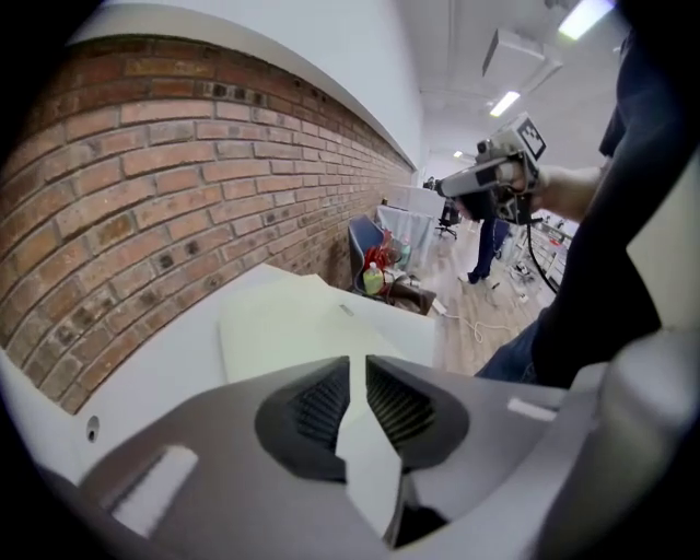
<question>Give me the range from the camera to point (450, 315).
A. 139.7 cm B. 226.8 cm</question>
<answer>A. 139.7 cm</answer>
<question>how far away is point (462, 287) from point (397, 333)
A. 291.8 cm B. 187.7 cm</question>
<answer>B. 187.7 cm</answer>
<question>I'd like to know the distance between point (395, 132) and point (230, 184).
A. 71.9 cm B. 151.7 cm C. 34.1 cm D. 16.1 cm</question>
<answer>B. 151.7 cm</answer>
<question>What's the depth of point (395, 132) in this frame?
A. 118.2 cm B. 212.4 cm</question>
<answer>A. 118.2 cm</answer>
<question>Work out how far point (397, 333) is from the camera's viewpoint.
A. 35.4 cm B. 21.5 cm</question>
<answer>A. 35.4 cm</answer>
<question>Depth-wise, which is further back, point (230, 184) or point (335, 191)?
A. point (230, 184) B. point (335, 191)</question>
<answer>B. point (335, 191)</answer>
<question>please estimate depth for point (462, 287)
A. 178.1 cm B. 47.3 cm C. 73.6 cm D. 114.5 cm</question>
<answer>A. 178.1 cm</answer>
<question>Depth reading at point (284, 160)?
A. 77.8 cm B. 51.6 cm</question>
<answer>B. 51.6 cm</answer>
